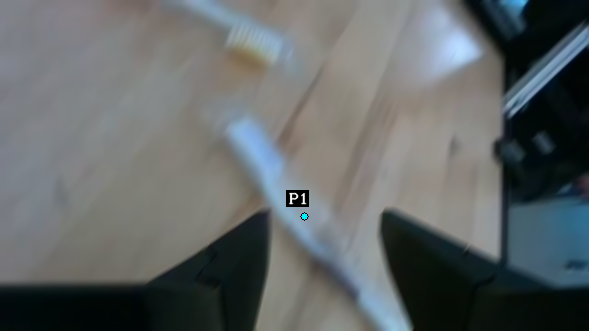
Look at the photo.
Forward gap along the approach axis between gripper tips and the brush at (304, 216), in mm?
43 millimeters
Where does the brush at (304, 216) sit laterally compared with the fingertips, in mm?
Left 6 millimeters
